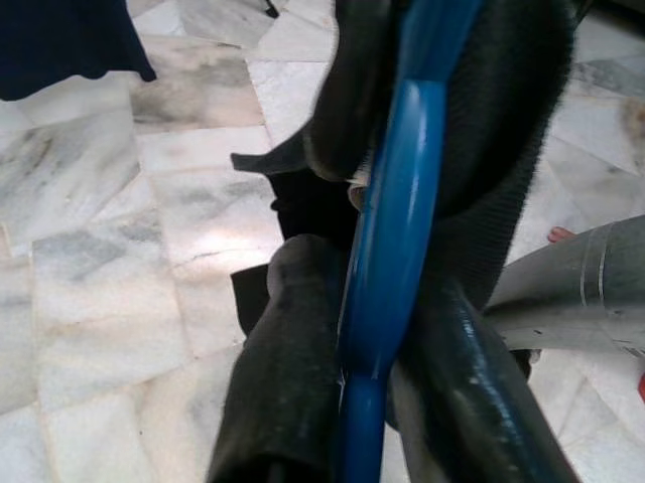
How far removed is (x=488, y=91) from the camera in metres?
0.082

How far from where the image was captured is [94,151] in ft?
3.222

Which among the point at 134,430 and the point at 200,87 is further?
the point at 200,87

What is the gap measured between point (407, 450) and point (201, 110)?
1.098 metres

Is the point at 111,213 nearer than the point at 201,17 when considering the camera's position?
Yes

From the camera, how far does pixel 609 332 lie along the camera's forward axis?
11.16 inches

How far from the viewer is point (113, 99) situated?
3.454 ft

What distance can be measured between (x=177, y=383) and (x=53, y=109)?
0.780 metres

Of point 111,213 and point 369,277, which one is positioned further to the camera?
point 111,213

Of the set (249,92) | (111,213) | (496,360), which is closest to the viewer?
(496,360)

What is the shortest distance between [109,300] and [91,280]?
6.4 centimetres

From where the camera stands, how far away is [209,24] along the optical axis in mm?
1190

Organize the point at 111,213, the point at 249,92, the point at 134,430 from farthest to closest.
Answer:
the point at 249,92 → the point at 111,213 → the point at 134,430

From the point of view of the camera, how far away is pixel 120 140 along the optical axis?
3.275 ft

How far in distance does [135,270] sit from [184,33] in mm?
728

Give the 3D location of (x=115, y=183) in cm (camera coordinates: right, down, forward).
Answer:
(-48.8, -13.4, 94.5)

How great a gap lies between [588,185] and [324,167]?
1194mm

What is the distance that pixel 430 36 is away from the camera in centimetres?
6.3

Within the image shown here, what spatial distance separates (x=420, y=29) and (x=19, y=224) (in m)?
1.081

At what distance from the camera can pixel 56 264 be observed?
86.0 centimetres

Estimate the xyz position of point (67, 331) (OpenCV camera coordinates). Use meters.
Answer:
(-0.508, 0.178, 0.800)

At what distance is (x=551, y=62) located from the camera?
0.266 feet

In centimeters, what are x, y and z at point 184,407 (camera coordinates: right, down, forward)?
(-25.9, 30.5, 74.9)
